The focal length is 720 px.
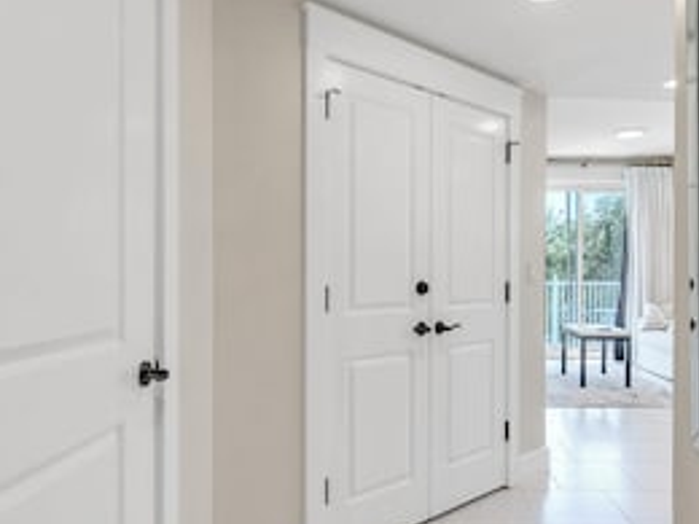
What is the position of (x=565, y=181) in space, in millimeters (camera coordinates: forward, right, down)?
(8409, 2589, -927)

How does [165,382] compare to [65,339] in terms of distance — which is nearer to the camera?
[65,339]

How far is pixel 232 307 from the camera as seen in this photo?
2.48 metres

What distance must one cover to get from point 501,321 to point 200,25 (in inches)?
84.4

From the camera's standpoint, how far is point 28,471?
125 centimetres

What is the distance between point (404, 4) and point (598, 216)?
665 centimetres

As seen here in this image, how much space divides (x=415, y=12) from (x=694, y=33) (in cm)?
157

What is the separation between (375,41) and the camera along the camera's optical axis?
3018 mm

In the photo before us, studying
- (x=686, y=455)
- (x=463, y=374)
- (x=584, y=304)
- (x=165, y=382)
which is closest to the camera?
(x=686, y=455)

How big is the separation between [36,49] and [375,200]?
1822 millimetres

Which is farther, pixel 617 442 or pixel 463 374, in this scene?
pixel 617 442

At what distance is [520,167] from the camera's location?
3.90 m

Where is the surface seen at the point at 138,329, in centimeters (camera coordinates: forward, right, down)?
(175, -49, 17)

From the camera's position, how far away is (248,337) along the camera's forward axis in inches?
99.5

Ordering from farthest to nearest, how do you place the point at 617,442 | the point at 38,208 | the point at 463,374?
the point at 617,442, the point at 463,374, the point at 38,208

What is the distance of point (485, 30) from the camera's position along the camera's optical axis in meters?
3.12

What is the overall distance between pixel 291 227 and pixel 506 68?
165 centimetres

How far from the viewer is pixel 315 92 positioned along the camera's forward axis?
9.06 ft

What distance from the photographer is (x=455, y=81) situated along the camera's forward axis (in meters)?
3.44

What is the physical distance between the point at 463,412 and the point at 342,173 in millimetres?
1381

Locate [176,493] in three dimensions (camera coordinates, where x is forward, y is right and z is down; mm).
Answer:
(1921, -453, 622)

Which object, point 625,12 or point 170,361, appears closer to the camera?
point 170,361

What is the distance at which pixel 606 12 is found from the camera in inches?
114
